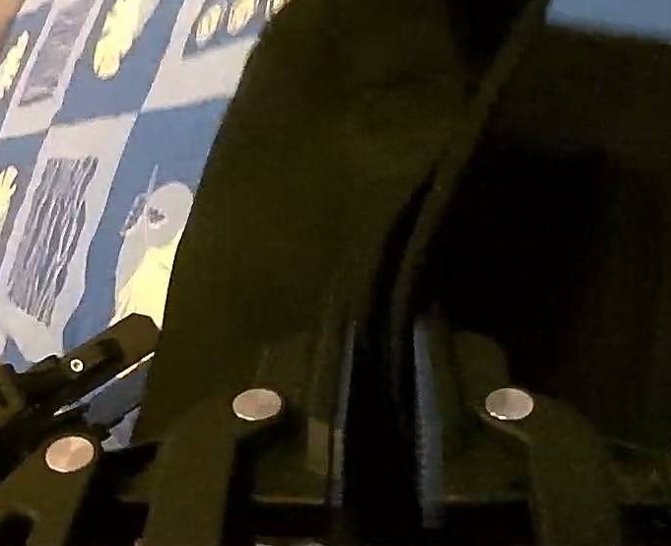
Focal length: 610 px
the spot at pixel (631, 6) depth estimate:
21.2 centimetres
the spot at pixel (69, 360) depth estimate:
22.7 centimetres
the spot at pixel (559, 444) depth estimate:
7.5 centimetres
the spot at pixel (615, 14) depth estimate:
21.7 centimetres
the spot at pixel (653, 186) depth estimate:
16.4 centimetres
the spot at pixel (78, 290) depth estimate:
47.1 centimetres
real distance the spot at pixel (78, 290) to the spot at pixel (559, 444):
46.3 centimetres
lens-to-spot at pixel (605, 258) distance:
16.7 centimetres
